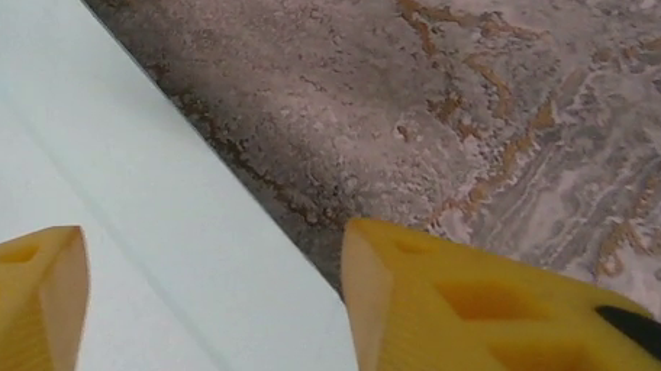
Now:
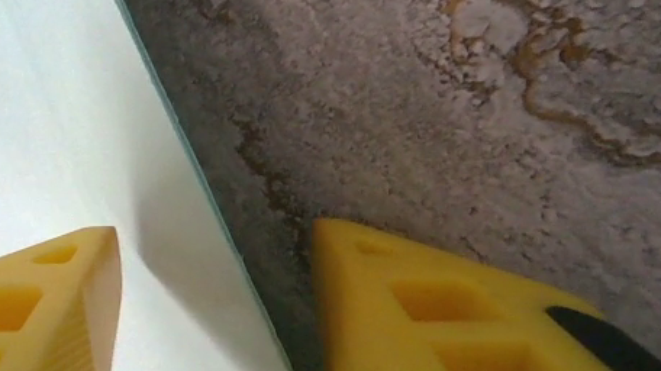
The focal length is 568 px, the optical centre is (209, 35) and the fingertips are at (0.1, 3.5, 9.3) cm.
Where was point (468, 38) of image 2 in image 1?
out of view
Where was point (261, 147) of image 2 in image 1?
[169, 76]
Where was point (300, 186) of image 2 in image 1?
[200, 90]
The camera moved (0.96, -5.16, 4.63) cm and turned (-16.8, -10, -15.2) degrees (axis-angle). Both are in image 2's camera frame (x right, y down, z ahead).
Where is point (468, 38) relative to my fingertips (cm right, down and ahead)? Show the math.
Same point in image 1: out of view, so can't triangulate
Depth by eye ≈ 8.0 cm
Right of the camera = (x − centre x) × depth ÷ focal length = (468 − 209) × 8.0 ÷ 568 = 3.6 cm
Down from the camera = (y − centre y) × depth ÷ focal length = (38 − 35) × 8.0 ÷ 568 = 0.0 cm
Offset = (right, down, depth) − fingertips = (3.6, 0.0, 8.0) − (0.1, 3.5, 9.3) = (3.5, -3.5, -1.3) cm
Between the fingers? no
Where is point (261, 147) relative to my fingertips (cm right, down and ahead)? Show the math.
Same point in image 1: (169, 76)
Lens distortion: small
Without the rotation = (169, 76) rotated by (16.8, 10, 15.2) degrees = (281, -90)
Disparity in y = -90 − 147 = -237 px
Pixels from centre = -90 − 35 = -125 px
Depth = (focal length × move down − pixels from centre × move ahead) ÷ disparity = (568 × (-5.16) − (-125) × 4.63) ÷ (-237) = (-2930.88 − (-578.75)) ÷ (-237) = -2352.13 ÷ (-237) = 9.9 cm
Right of the camera = (x − centre x) × depth ÷ focal length = (261 − 209) × 9.9 ÷ 568 = 0.9 cm
Down from the camera = (y − centre y) × depth ÷ focal length = (147 − 35) × 9.9 ÷ 568 = 2.0 cm
Offset = (right, down, depth) − fingertips = (0.9, 2.0, 9.9) − (0.1, 3.5, 9.3) = (0.8, -1.5, 0.6) cm
Between the fingers? maybe
